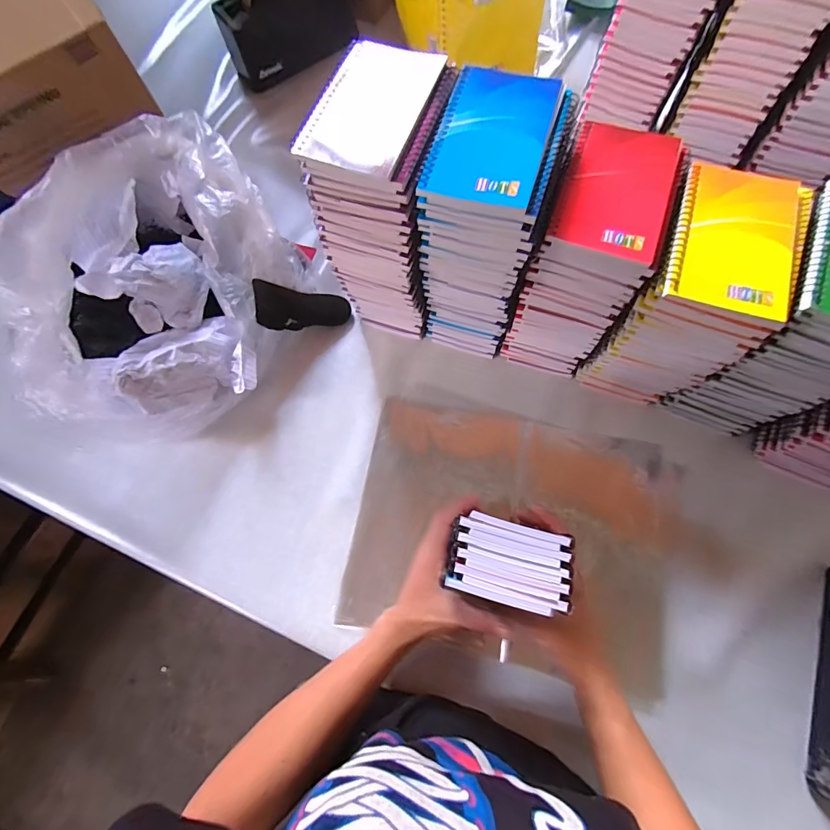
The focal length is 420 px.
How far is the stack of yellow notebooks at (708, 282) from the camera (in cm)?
42.0
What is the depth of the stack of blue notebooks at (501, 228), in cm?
43.6
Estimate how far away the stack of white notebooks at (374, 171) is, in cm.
44.7
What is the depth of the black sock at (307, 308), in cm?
52.1
